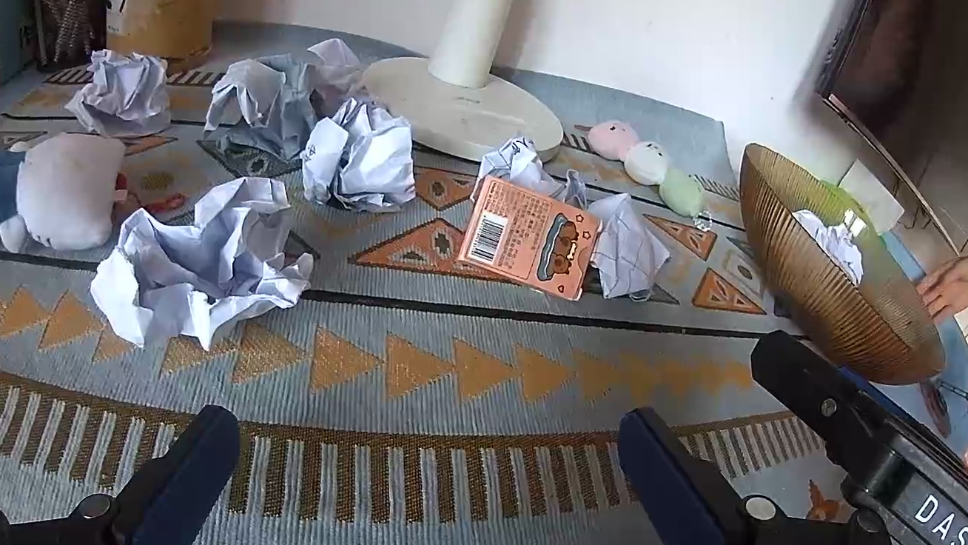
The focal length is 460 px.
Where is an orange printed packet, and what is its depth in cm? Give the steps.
Pixel: (534, 241)
Opposite edges: (515, 280), (546, 196)
Size in pixels = sqrt((546 - 515)^2 + (280 - 196)^2) = 90 px
Physical size ≈ 3.9 cm
Distance = focal length * physical size / size in pixels = 460 * 3.9 / 90 = 19.9 cm
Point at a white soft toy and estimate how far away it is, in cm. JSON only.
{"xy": [645, 160], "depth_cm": 31.8}
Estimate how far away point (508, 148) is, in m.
0.220
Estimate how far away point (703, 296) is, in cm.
24.6
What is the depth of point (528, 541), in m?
0.123
